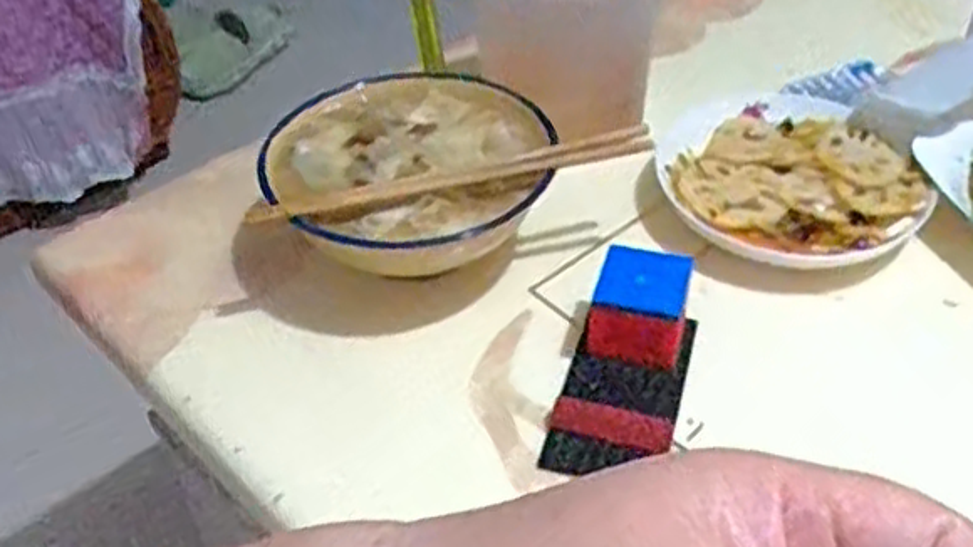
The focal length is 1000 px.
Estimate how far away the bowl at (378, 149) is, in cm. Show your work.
Opposite edges: (256, 170), (556, 172)
Real size ≈ 18.5 cm
Size in pixels = √((556 - 256)² + (172 - 170)²) = 300 px
Distance = focal length × real size / size in pixels = 1000 × 18.5 / 300 = 61.7 cm
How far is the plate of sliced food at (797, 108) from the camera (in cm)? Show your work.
Opposite edges: (662, 190), (937, 192)
Real size ≈ 17.8 cm
Size in pixels = √((937 - 662)² + (192 - 190)²) = 275 px
Distance = focal length × real size / size in pixels = 1000 × 17.8 / 275 = 64.7 cm
